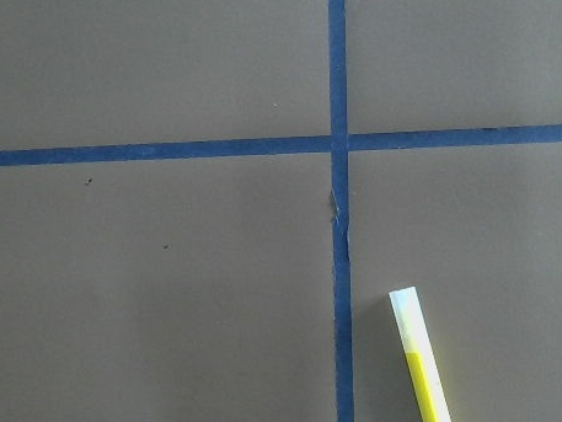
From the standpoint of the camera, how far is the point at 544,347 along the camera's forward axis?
0.320m

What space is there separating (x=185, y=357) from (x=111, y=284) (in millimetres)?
65

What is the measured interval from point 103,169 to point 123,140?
0.072 ft

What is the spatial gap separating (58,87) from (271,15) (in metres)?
0.144

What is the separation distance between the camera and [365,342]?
335mm

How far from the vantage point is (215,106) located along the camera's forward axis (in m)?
0.360

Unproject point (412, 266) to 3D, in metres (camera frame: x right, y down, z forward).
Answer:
(0.078, 0.033, 0.334)

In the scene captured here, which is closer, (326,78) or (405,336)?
(405,336)

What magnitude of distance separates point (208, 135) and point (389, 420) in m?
0.205

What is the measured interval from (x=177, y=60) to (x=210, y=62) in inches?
0.84

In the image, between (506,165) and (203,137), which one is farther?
(203,137)

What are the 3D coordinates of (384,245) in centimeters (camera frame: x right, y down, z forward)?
(6.2, 2.1, 33.8)

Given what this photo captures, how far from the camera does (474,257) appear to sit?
1.081 ft

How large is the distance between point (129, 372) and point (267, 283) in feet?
0.338

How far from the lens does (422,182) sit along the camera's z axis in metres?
0.337

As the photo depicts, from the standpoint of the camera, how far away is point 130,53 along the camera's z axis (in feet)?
1.217

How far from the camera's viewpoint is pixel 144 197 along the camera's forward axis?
36.2 centimetres

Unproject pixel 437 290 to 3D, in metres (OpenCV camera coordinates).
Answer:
(0.093, 0.047, 0.331)

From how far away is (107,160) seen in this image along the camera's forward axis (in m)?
0.368

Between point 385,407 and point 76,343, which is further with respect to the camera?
point 76,343

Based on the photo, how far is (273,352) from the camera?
0.343 meters
